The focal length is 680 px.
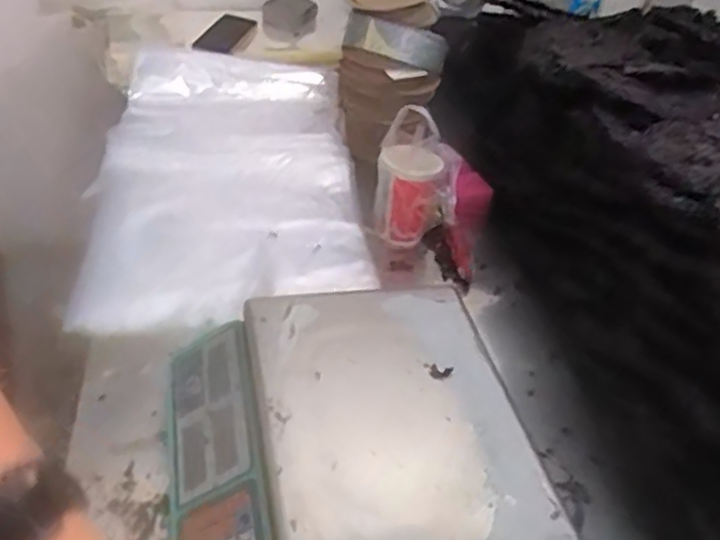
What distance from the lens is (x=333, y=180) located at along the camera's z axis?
105.5 centimetres

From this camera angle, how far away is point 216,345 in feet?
2.277

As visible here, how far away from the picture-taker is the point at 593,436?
72.1 cm

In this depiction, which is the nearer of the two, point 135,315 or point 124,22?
point 135,315

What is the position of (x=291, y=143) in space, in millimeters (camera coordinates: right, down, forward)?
(-114, -210, 1137)

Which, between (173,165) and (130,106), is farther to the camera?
(130,106)

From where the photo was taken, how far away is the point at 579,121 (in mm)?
798

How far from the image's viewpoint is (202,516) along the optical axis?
0.568 meters

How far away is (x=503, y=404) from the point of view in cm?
61.8

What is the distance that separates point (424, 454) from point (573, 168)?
16.84 inches

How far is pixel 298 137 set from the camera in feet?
3.782

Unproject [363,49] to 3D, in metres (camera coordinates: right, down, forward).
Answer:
(0.005, -0.335, 1.039)

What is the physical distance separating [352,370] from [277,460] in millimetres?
118

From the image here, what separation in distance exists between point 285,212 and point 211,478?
0.483 meters

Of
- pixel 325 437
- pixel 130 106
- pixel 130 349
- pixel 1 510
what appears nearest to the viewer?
pixel 1 510

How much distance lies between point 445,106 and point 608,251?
49.4 cm

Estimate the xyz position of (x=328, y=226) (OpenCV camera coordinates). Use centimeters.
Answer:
(-4.4, -6.1, 96.3)

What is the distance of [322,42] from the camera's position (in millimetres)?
1426

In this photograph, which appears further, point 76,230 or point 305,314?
point 76,230

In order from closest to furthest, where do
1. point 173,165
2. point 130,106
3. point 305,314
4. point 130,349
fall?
point 305,314 → point 130,349 → point 173,165 → point 130,106

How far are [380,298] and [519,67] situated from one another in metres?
0.467

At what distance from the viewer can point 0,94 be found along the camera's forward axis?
1530 mm

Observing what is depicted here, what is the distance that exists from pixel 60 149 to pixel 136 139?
1.786 ft
